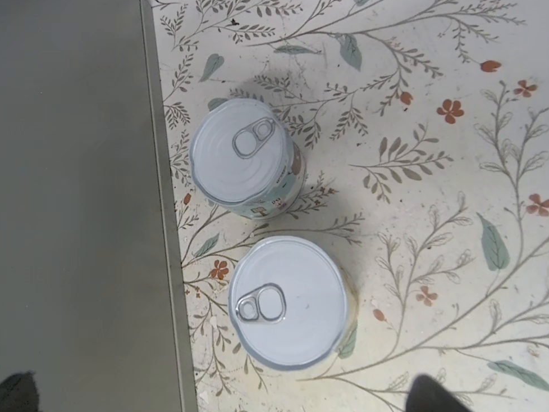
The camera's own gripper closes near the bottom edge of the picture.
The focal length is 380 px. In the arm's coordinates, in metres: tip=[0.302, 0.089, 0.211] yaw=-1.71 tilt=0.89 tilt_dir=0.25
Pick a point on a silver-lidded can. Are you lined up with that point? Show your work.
Silver-lidded can: at (246, 155)
Going straight down, the gripper lands at: (319, 353)
Error right in the image ~ -0.040 m
Error up in the image ~ 0.121 m
Image right, in the arm's axes = (cos(yaw), sin(yaw)) = (cos(-1.71), sin(-1.71)) = (-0.139, -0.990)
Image up, in the arm's axes = (-sin(yaw), cos(yaw)) = (0.990, -0.139)
Move = error right * image right + error up * image up = -0.040 * (-0.139, -0.990) + 0.121 * (0.990, -0.139) = (0.125, 0.023) m
Goal = tip + move = (0.302, 0.089) + (0.125, 0.023) = (0.427, 0.112) m
Distance to move = sqrt(0.125**2 + 0.023**2) = 0.127 m
Lined up (within 0.02 m)? 0.127 >= 0.02, so no
